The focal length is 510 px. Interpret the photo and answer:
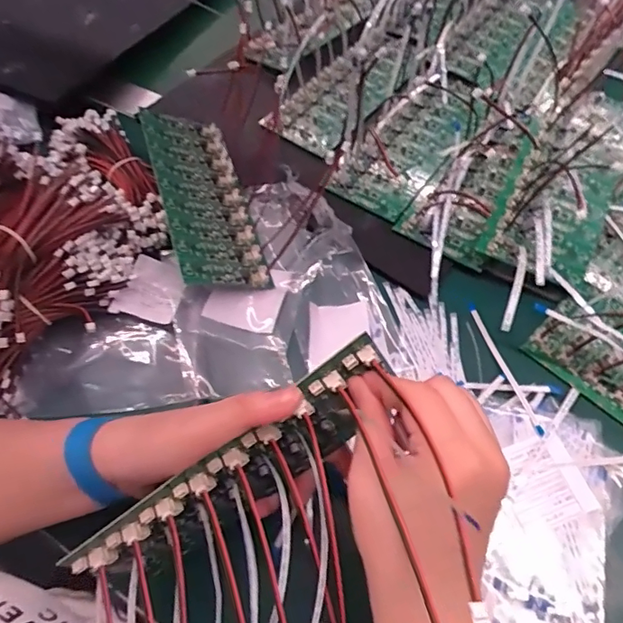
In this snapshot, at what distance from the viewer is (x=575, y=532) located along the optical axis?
1.052 ft

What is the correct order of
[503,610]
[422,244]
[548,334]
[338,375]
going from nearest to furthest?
[338,375], [503,610], [548,334], [422,244]

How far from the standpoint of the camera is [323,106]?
0.539m

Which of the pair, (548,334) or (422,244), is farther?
(422,244)

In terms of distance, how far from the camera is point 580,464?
341 millimetres

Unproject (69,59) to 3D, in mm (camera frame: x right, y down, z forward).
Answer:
(-278, -291, 587)

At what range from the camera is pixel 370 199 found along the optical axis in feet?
1.545

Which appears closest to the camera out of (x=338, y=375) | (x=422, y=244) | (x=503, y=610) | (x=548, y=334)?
(x=338, y=375)

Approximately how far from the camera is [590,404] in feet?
1.202

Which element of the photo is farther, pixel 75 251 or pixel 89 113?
pixel 89 113

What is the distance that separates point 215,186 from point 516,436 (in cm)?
32.9

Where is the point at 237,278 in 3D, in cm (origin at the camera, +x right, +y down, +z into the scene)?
(-6.1, -2.7, 42.1)

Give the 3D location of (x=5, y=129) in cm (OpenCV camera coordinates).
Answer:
(-24.8, -14.7, 41.3)

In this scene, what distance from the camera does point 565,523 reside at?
32.3 centimetres

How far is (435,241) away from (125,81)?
0.424 metres

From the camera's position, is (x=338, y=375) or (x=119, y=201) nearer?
(x=338, y=375)

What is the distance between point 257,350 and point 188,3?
1.487 ft

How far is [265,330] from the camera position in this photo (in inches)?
16.40

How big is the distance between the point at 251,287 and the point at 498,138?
0.282m

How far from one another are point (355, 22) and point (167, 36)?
222 mm

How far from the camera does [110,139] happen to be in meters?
0.485

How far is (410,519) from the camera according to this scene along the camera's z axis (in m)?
0.221

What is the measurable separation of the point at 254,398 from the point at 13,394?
9.62 inches
